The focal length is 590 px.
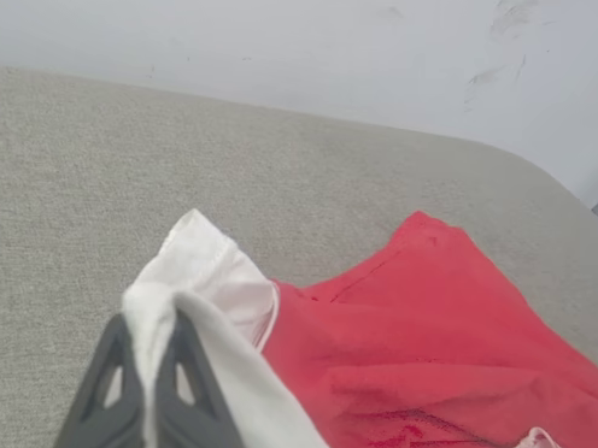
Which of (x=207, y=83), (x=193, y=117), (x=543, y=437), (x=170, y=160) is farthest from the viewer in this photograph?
(x=207, y=83)

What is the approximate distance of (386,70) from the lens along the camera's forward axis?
0.816 metres

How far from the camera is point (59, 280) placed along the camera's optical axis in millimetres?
273

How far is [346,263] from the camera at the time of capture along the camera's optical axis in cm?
39.1

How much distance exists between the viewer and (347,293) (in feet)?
1.156

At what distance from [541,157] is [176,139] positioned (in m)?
0.829

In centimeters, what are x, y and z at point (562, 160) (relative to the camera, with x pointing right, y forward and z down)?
(44.4, 113.8, -10.5)

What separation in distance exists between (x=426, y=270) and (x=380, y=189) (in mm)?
119

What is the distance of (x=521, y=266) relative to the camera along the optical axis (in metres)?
0.499

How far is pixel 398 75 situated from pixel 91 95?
1.623 ft

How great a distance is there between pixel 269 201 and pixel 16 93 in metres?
0.195

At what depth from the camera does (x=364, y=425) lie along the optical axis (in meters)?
0.268

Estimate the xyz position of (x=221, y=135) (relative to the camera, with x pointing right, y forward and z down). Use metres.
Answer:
(-0.061, 0.467, -0.069)

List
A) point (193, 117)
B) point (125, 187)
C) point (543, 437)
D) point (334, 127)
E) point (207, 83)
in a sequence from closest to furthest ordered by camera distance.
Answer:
point (543, 437), point (125, 187), point (193, 117), point (334, 127), point (207, 83)

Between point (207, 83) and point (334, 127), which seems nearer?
point (334, 127)

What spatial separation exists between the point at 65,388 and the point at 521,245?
1.350ft

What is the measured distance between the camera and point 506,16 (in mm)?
847

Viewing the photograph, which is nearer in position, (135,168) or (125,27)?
(135,168)

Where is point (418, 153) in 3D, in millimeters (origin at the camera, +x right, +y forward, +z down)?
(109, 601, -65)

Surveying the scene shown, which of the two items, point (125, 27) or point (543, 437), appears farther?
point (125, 27)

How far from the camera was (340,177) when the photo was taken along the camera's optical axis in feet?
1.601

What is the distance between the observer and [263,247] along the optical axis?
0.364 meters

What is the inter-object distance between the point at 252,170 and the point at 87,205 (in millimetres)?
145
